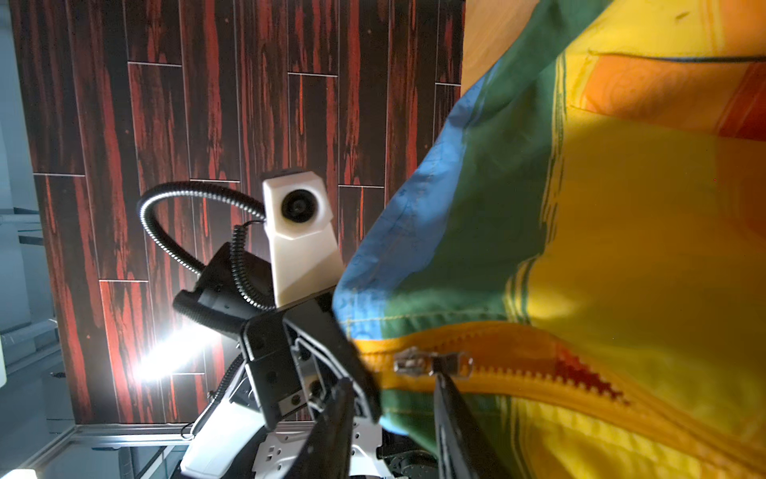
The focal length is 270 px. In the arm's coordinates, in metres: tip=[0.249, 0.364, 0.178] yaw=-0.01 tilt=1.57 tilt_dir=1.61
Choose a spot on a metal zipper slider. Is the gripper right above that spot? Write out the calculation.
Metal zipper slider: pixel (431, 364)
Spot straight below the gripper: (475, 392)
Offset right in the image ≈ 0.003 m
Offset up in the image ≈ 0.007 m
Image right, in the arm's axes = (cos(yaw), sin(yaw)) = (cos(-0.01), sin(-0.01)) = (1.000, -0.010)
Image up, in the arm's axes = (-sin(yaw), cos(yaw)) = (0.010, 1.000)
Move = offset right × image right + offset up × image up = 0.003 × (1.000, -0.010) + 0.007 × (0.010, 1.000) = (0.003, 0.007) m
Goal = tip + move = (0.249, 0.364) + (0.003, 0.007) = (0.252, 0.371) m
Distance to move = √(0.003² + 0.007²) = 0.008 m
Lined up (within 0.02 m)? 0.008 < 0.02, so yes
